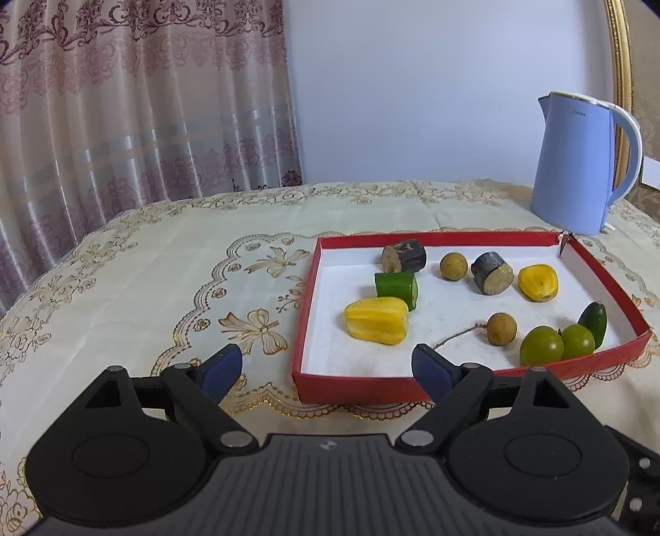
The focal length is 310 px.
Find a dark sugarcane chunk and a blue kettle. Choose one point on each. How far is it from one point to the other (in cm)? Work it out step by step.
Dark sugarcane chunk: at (406, 255), depth ≈ 29.6 cm
Blue kettle: at (573, 196), depth ≈ 37.2 cm
Difference across the image ≈ 34.0 cm
Depth difference = 37.2 − 29.6 = 7.6 cm
Straight-line distance = √(difference across the image² + depth difference²) = √(34.0² + 7.6²) = 34.8 cm
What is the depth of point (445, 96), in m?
0.938
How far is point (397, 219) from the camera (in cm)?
44.9
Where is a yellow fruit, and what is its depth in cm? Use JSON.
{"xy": [537, 280], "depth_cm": 25.8}
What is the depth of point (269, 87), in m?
1.108
